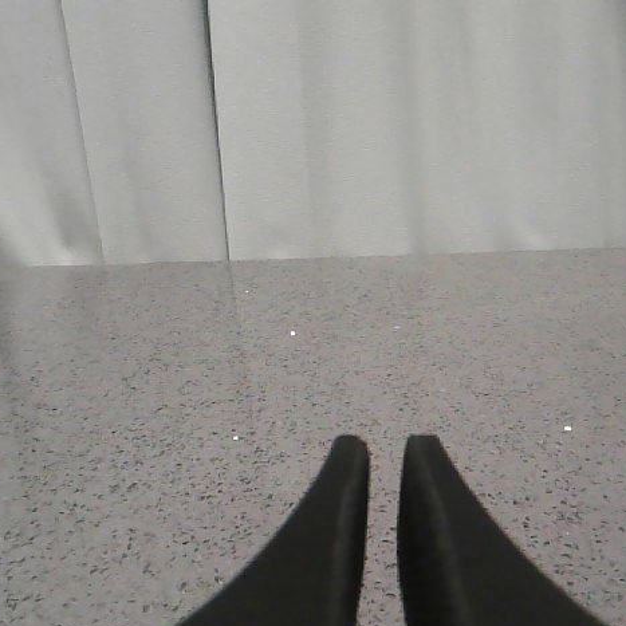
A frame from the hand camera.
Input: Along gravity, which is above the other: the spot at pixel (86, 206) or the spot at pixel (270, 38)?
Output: The spot at pixel (270, 38).
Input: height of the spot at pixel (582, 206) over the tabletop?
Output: 0.045 m.
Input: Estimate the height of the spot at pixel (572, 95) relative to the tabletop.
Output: 0.142 m.
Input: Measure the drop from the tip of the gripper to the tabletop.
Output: 0.105 m.
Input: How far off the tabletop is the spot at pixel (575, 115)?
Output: 0.125 m.
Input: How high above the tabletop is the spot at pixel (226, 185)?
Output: 0.074 m.
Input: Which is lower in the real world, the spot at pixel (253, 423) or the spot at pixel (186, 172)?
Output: The spot at pixel (253, 423).
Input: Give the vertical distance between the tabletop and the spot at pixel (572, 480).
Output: 0.000 m.
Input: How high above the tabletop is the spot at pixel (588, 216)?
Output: 0.035 m.
